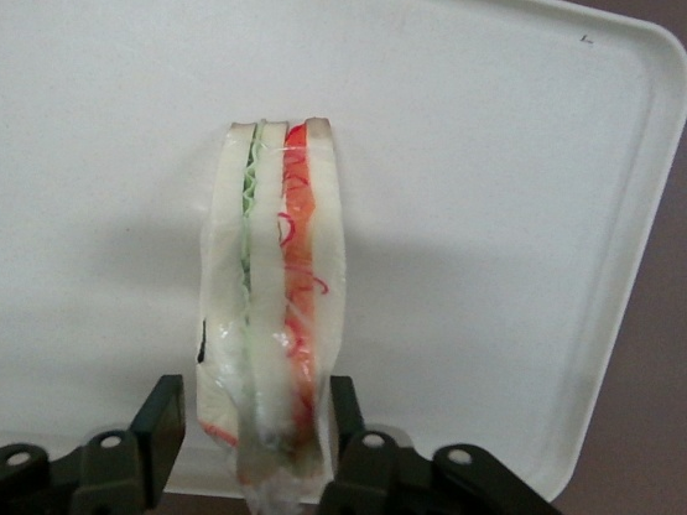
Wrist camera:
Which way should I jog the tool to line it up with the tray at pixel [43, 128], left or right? Left.
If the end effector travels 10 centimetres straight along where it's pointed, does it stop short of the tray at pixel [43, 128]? No.
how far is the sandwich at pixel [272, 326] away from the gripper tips Approximately 1.1 inches.
